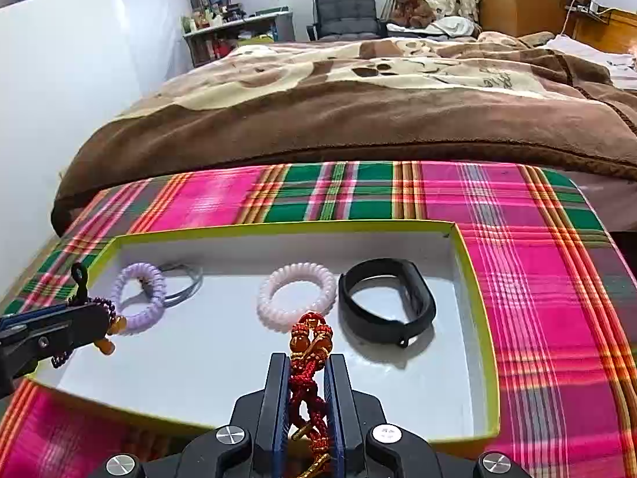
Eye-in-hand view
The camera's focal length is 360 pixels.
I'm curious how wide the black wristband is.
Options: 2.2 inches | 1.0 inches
2.2 inches
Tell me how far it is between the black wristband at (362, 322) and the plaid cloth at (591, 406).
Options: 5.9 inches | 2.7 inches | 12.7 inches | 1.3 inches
5.9 inches
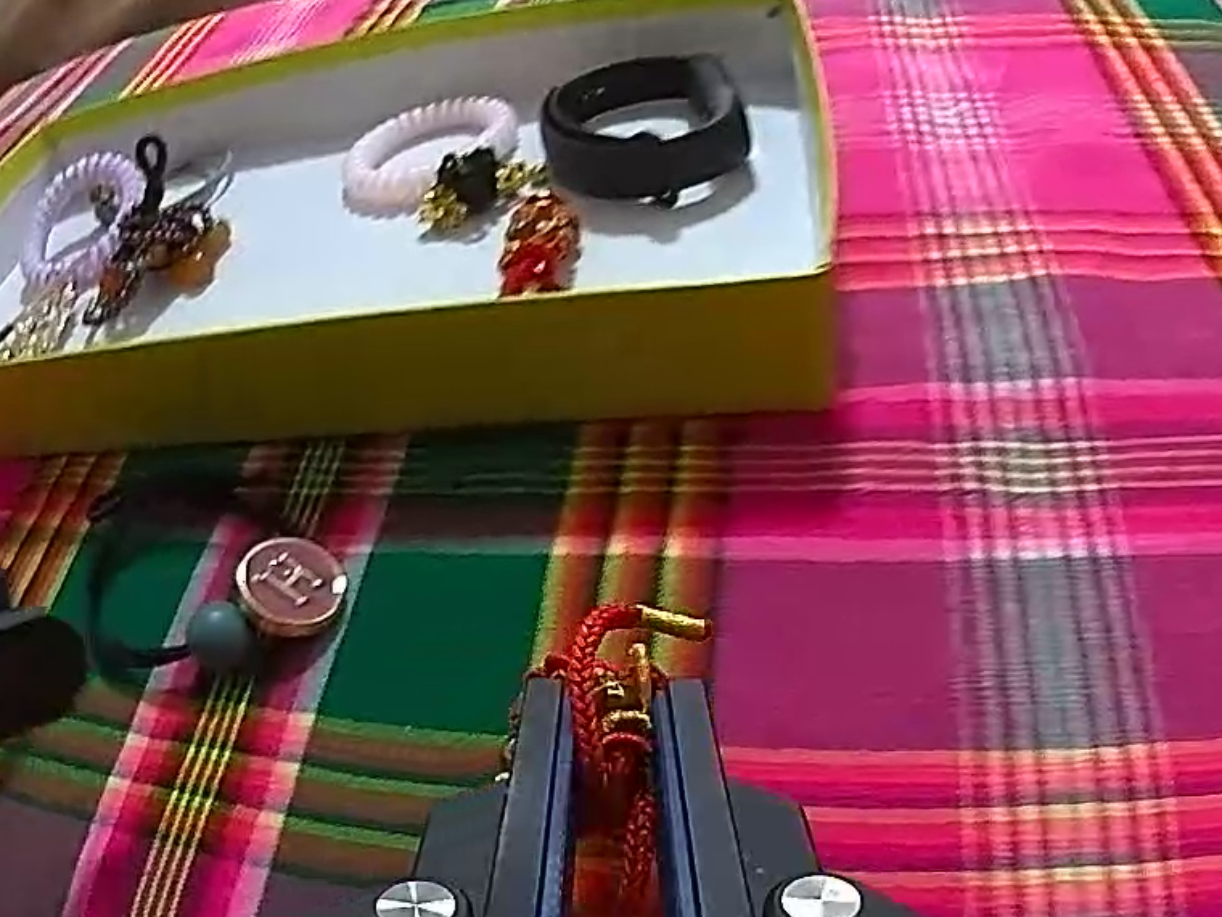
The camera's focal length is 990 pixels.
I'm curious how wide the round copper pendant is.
0.8 inches
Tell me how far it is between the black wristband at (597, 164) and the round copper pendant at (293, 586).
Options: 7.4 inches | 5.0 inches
5.0 inches
